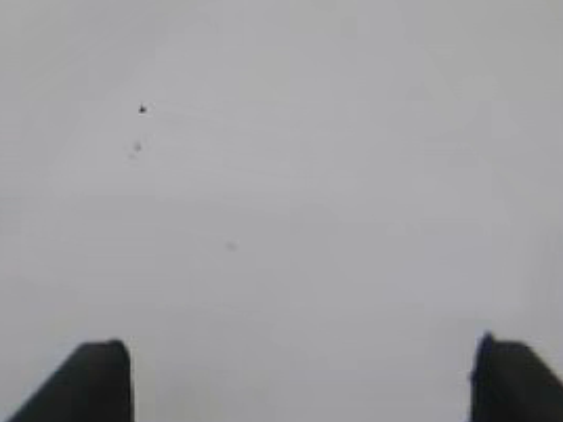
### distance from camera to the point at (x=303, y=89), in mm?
Somewhere near 449 mm.

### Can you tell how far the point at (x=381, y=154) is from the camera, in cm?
The depth is 43.0 cm.

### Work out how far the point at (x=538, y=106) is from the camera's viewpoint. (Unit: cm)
Looks like 44.4 cm.

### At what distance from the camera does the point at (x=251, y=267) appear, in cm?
Depth: 40.1 cm.

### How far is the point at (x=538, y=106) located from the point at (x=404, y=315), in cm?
About 11.6 cm.

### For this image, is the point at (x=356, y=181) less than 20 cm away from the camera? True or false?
false

